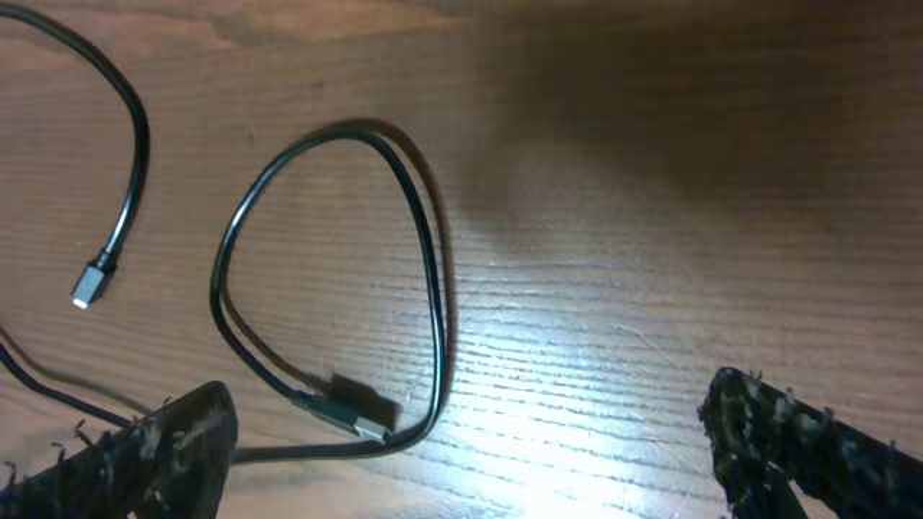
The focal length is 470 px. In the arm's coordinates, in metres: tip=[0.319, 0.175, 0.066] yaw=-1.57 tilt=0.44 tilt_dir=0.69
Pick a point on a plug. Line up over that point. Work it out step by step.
Plug: pixel (94, 280)
Going straight down, the gripper lands at: (520, 337)
Offset right in the image ≈ -0.198 m
Offset up in the image ≈ 0.013 m
Image right, in the arm's axes = (cos(yaw), sin(yaw)) = (cos(-1.57), sin(-1.57)) = (0.001, -1.000)
Image up, in the arm's axes = (-sin(yaw), cos(yaw)) = (1.000, 0.001)
Move = offset right · image right + offset up · image up = -0.198 · (0.001, -1.000) + 0.013 · (1.000, 0.001) = (0.013, 0.198) m
Goal = tip + move = (0.319, 0.175) + (0.013, 0.198) = (0.332, 0.373) m
Length of the move = √(0.013² + 0.198²) = 0.198 m
Lined up before moving (within 0.02 m)? 0.198 ≥ 0.02, so no
